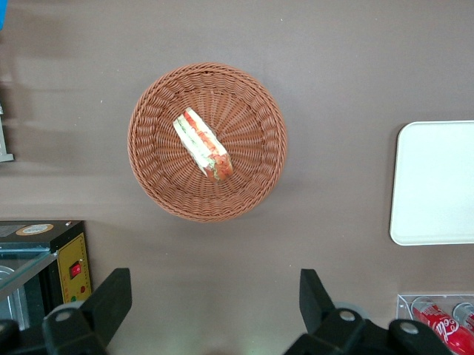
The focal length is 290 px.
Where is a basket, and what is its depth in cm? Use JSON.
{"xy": [234, 103], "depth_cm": 55.6}
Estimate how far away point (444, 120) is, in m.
0.577
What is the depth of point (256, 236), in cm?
62.5
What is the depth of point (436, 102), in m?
0.570
